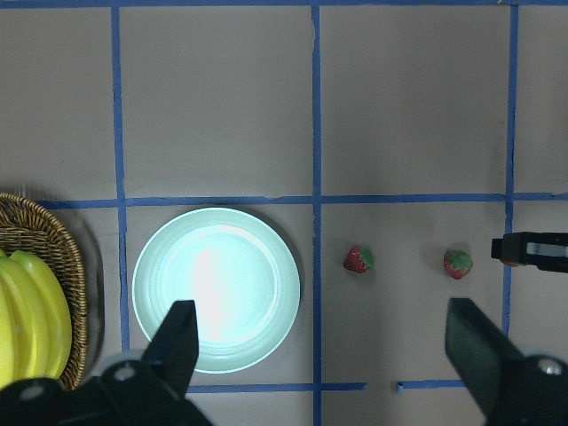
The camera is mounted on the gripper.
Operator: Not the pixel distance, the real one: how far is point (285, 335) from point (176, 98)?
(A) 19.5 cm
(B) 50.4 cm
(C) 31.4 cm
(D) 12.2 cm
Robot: (C)
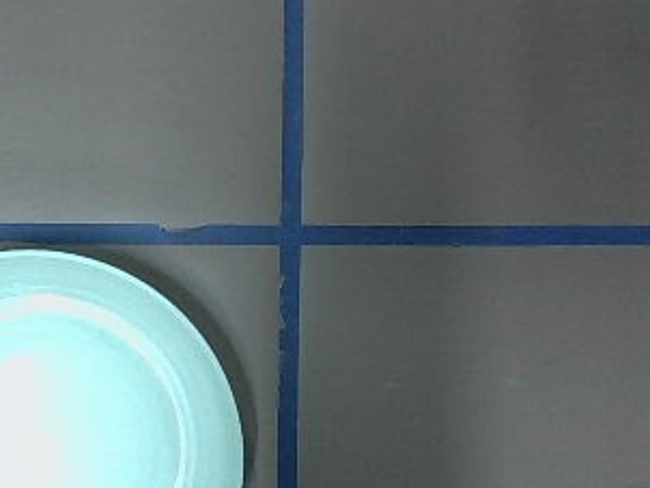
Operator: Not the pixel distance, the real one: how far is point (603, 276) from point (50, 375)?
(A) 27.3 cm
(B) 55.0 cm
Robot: (A)
